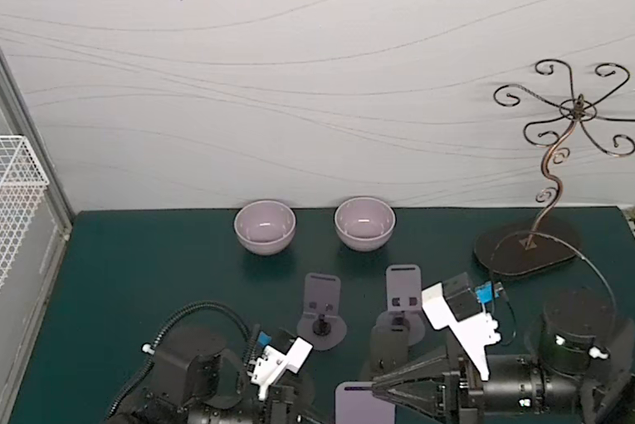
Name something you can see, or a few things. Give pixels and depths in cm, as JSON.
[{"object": "brown metal jewelry tree", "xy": [507, 250], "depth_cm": 116.9}]
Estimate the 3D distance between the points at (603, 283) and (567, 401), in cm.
14.3
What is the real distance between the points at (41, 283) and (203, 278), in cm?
31.1
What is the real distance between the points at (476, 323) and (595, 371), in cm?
10.3
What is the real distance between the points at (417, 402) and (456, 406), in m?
0.039
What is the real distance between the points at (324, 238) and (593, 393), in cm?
70.9
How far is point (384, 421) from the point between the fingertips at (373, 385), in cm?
4.2
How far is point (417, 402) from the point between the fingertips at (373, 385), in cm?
4.5
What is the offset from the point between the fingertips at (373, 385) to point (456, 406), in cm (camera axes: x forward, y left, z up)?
-2.7, -7.6, -1.5
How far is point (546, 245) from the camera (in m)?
1.160
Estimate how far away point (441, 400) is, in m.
0.579
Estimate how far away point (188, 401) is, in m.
0.598
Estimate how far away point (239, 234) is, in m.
1.135
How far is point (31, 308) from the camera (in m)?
1.153
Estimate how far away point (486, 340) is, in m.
0.556
